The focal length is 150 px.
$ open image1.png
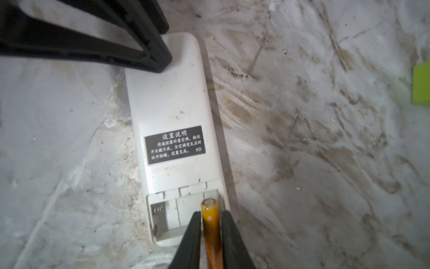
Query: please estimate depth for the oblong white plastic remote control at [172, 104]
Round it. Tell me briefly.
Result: The camera is 0.10 meters from the oblong white plastic remote control at [172, 104].
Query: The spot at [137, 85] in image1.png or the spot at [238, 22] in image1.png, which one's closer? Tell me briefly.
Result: It looks like the spot at [137, 85] in image1.png is nearer.
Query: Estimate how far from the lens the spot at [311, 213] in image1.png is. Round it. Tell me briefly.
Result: Approximately 0.12 meters.
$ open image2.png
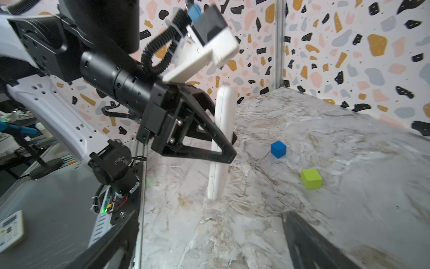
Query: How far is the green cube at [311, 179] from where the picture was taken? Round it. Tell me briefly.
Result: Estimated at 0.32 meters.
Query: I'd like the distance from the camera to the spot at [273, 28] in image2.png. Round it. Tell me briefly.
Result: Maybe 0.70 meters.
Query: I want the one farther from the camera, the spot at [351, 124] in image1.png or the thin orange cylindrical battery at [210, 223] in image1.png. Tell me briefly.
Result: Probably the spot at [351, 124] in image1.png.
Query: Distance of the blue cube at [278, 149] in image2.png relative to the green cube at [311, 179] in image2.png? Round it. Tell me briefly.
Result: They're about 0.11 meters apart.
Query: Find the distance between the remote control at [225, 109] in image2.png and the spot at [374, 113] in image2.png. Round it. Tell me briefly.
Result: Best guess: 0.60 meters.
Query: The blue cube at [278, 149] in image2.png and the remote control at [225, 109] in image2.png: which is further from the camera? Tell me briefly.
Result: My answer is the blue cube.
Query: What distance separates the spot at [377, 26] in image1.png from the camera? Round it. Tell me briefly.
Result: Estimated at 0.13 meters.
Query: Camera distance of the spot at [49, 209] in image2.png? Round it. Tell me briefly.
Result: Its depth is about 0.47 meters.
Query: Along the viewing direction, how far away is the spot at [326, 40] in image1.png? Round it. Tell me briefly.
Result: 0.13 meters from the camera.
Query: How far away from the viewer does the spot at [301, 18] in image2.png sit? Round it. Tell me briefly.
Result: 0.60 meters, roughly.
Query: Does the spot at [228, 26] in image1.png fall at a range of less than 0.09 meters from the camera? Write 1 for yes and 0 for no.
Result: 0
